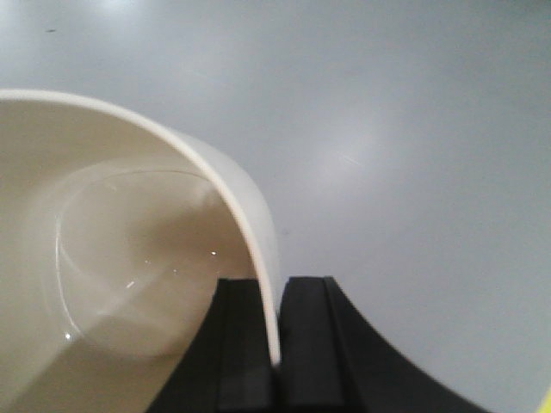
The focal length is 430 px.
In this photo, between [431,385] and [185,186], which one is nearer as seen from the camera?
[431,385]

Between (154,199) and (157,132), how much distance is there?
0.054m

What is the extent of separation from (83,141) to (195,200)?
0.192 feet

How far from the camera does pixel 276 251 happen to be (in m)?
1.190

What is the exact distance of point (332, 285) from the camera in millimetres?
110

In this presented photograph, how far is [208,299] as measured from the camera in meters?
0.184

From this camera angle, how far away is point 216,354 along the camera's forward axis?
8.4cm

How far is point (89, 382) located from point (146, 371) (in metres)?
0.022

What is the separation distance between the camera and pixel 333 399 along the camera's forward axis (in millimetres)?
75

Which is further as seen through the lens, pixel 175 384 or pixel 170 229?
pixel 170 229

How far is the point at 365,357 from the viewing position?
0.263 ft

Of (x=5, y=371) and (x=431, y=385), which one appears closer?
(x=431, y=385)

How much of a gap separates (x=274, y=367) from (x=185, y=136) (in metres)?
1.117

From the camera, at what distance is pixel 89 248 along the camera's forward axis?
182mm

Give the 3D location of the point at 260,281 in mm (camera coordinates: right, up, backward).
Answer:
(-4, -22, -104)

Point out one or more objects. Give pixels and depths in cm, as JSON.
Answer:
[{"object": "white bin", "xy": [130, 259], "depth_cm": 19.5}]

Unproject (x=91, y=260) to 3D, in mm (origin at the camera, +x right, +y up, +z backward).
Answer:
(-79, -29, -184)

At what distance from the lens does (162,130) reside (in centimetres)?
13.4
